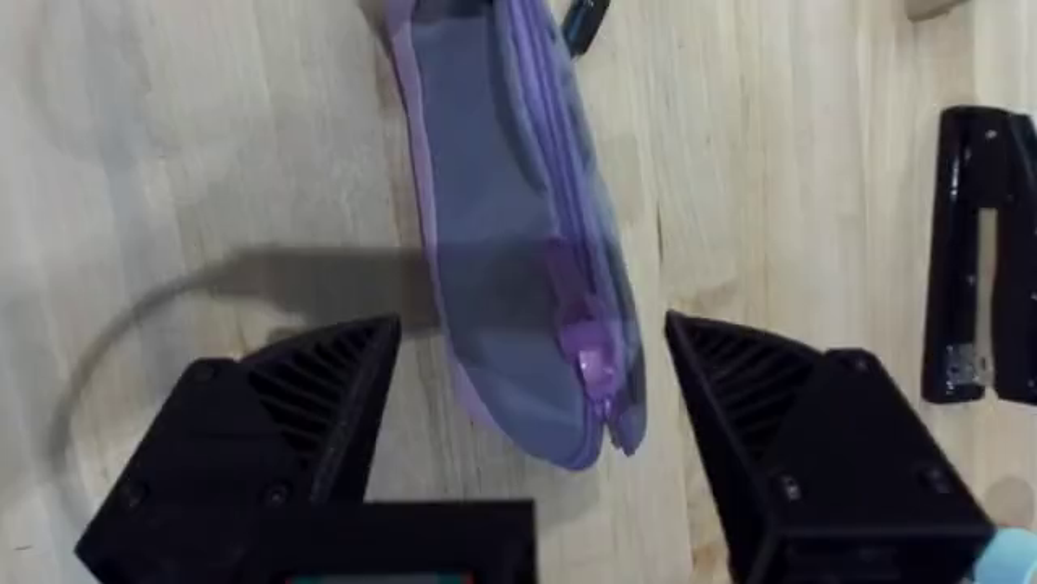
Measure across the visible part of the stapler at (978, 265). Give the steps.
Real size ≈ 17.9 cm
Opposite edges: (978, 106), (978, 398)
Size in pixels = 398 - 106 = 292 px
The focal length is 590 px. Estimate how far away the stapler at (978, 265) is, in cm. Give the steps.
Distance from the camera = focal length * real size / size in pixels = 590 * 17.9 / 292 = 36.2 cm
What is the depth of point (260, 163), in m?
0.261
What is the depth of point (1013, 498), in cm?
41.3
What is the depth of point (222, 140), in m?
0.256
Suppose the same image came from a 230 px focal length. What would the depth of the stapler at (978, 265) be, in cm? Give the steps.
Distance from the camera = focal length * real size / size in pixels = 230 * 17.9 / 292 = 14.1 cm
